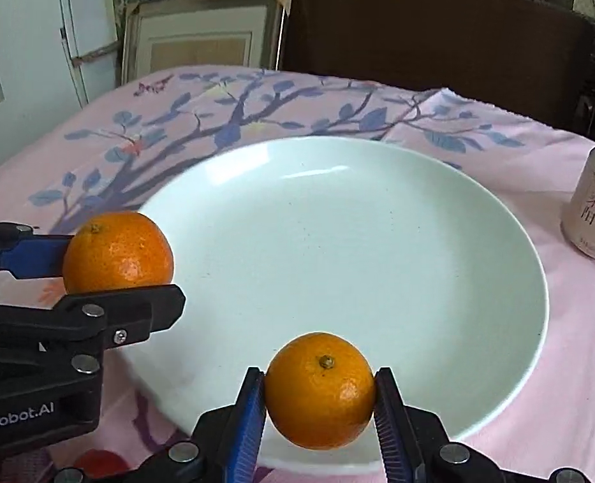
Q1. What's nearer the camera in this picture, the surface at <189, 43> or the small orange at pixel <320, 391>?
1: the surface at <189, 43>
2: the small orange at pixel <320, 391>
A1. 2

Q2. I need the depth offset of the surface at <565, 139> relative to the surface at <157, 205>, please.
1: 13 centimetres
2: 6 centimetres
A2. 1

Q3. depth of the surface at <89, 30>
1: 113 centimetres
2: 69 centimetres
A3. 1

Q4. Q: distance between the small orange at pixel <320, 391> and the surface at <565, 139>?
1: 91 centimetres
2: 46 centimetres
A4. 2

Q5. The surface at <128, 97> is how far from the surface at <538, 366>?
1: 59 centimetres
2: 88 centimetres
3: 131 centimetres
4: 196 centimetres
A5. 1

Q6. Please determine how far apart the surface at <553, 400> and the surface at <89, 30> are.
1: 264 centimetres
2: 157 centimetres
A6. 2

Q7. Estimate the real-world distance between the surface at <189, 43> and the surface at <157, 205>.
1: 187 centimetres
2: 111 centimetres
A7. 2

